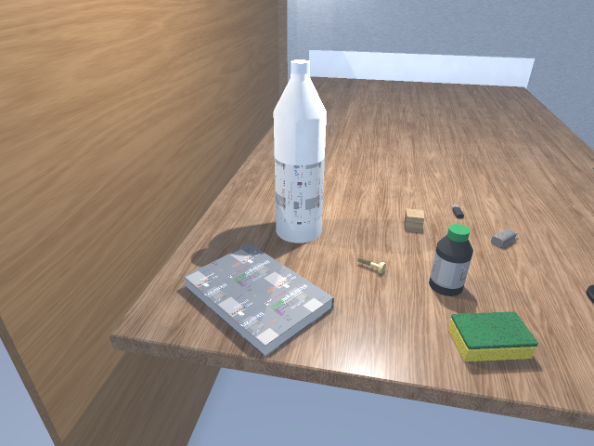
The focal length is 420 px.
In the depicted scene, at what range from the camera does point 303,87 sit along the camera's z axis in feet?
2.150

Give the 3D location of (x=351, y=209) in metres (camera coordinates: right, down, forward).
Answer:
(0.115, -0.029, 0.888)

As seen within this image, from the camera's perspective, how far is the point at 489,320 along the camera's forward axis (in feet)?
1.865

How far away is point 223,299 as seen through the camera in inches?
24.09

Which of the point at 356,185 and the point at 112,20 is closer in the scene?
the point at 112,20

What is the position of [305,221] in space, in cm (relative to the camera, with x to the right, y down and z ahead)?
(1.6, -0.3, 75.6)

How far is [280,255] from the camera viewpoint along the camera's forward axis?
0.745 meters

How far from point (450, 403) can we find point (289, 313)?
0.233 m

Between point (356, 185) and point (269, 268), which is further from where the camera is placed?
point (356, 185)

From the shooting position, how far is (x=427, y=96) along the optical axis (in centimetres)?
168.7

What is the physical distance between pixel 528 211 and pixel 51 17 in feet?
3.073

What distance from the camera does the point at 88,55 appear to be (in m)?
0.711

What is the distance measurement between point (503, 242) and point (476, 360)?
11.58 inches

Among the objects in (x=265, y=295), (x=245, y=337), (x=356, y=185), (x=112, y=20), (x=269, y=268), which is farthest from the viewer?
(x=356, y=185)

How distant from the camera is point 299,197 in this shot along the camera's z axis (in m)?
0.729

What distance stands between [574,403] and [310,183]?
1.543 ft

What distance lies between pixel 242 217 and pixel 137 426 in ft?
1.950

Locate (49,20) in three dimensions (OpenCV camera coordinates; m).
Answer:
(-0.367, -0.299, 0.622)

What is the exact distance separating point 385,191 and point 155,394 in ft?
2.564

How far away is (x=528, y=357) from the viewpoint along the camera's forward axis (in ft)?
1.789

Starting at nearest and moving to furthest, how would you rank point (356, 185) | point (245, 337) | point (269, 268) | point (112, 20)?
1. point (245, 337)
2. point (269, 268)
3. point (112, 20)
4. point (356, 185)

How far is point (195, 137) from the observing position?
1.165 m

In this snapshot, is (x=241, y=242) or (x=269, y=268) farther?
(x=241, y=242)
